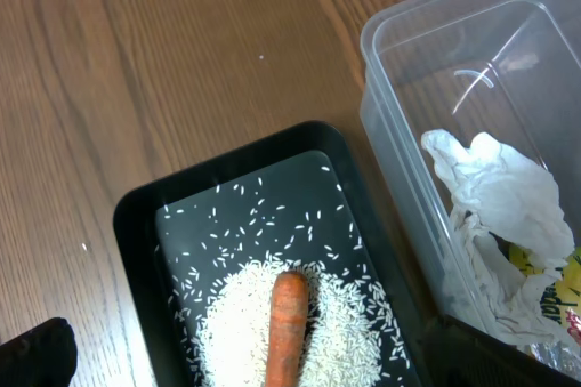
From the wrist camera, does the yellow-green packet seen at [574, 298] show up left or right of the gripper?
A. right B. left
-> A.
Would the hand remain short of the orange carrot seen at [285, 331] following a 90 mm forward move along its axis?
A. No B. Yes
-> B.
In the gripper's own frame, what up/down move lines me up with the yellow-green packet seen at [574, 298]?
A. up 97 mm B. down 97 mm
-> B.
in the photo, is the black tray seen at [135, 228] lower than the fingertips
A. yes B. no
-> B.
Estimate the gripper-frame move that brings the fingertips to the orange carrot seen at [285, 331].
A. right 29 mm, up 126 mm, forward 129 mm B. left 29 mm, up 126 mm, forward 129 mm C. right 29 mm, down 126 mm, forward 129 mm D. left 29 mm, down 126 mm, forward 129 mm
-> C.
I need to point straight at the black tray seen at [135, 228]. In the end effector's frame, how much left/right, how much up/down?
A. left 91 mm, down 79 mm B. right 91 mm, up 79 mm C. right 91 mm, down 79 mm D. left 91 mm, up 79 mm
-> A.
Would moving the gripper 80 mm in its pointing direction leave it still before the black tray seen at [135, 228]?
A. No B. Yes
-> B.
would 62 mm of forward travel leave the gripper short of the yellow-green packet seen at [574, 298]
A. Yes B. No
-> A.
